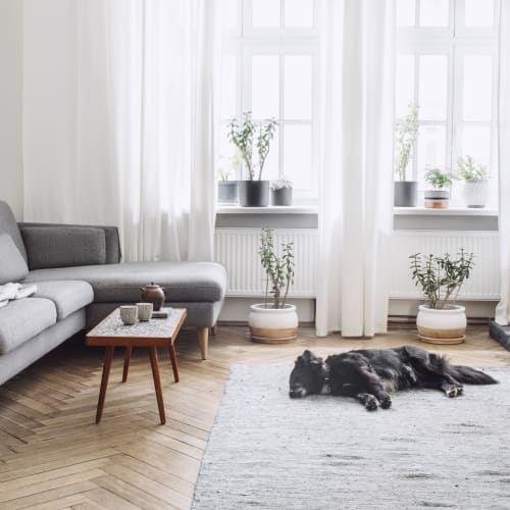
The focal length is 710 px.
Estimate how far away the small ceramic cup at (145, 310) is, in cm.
295.8
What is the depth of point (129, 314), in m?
2.877
